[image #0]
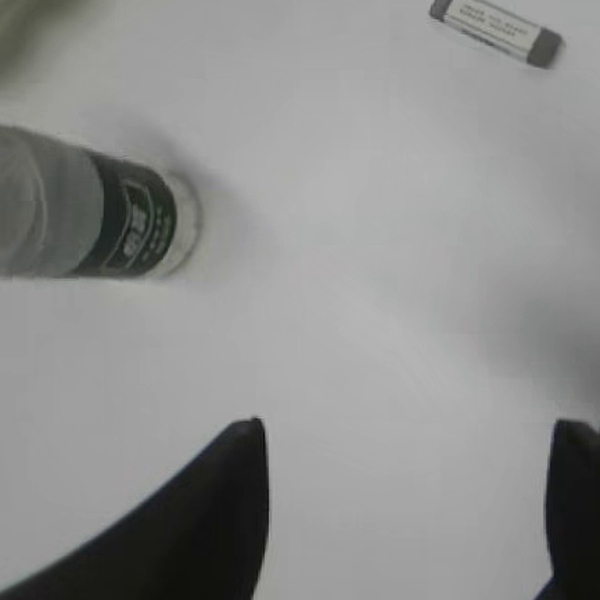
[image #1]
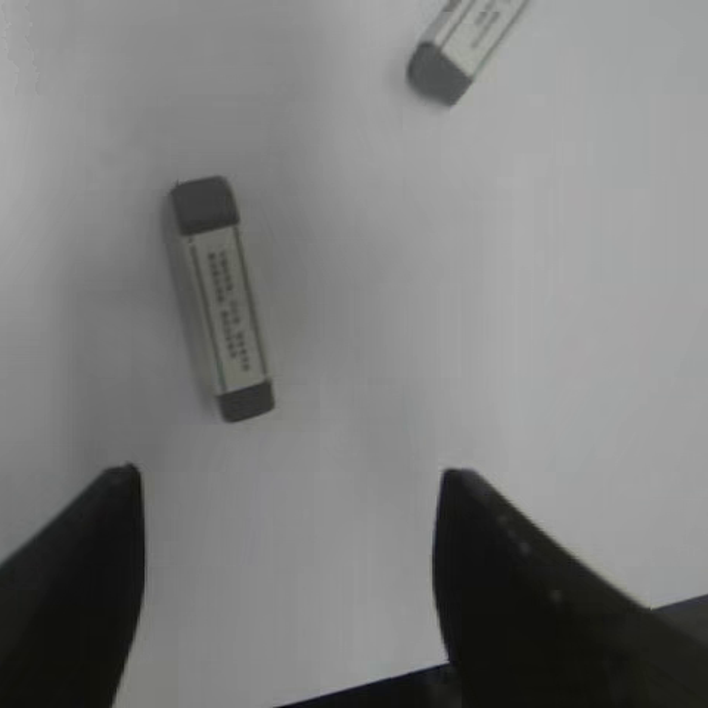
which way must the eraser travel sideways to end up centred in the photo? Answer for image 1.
Right

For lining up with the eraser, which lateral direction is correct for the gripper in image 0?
Right

